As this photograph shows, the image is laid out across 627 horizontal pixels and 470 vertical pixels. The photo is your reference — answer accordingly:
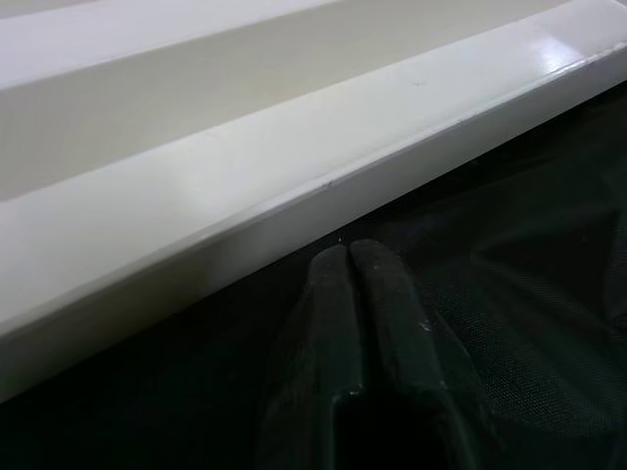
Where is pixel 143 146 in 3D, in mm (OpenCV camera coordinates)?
(-55, -28, 125)

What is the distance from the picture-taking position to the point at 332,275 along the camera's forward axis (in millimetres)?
71

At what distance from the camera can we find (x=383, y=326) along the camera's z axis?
60 millimetres

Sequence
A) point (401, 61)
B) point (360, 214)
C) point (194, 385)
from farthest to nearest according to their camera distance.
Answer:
point (401, 61) → point (360, 214) → point (194, 385)

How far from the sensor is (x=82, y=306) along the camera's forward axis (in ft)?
0.20

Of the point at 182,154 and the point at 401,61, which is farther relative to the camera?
the point at 401,61

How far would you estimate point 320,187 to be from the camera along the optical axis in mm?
81

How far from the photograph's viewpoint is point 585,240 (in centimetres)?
11.8

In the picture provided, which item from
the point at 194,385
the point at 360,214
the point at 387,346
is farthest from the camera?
the point at 360,214

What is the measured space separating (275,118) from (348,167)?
63 millimetres

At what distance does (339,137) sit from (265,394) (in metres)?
0.09

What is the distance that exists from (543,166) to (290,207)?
9.6cm

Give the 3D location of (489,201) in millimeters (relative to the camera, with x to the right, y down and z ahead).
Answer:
(52, -10, 120)

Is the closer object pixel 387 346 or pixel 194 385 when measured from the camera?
pixel 387 346

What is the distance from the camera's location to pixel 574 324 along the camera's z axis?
103 mm

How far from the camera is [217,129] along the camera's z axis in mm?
133

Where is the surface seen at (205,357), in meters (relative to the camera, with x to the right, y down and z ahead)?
(-0.024, 0.026, 0.084)

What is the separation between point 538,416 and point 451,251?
4.3 centimetres

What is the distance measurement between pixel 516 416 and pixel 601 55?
10.6 centimetres

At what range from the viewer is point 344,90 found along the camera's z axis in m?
0.15

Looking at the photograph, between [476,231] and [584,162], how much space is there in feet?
0.19

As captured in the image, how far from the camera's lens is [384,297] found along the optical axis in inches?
2.53
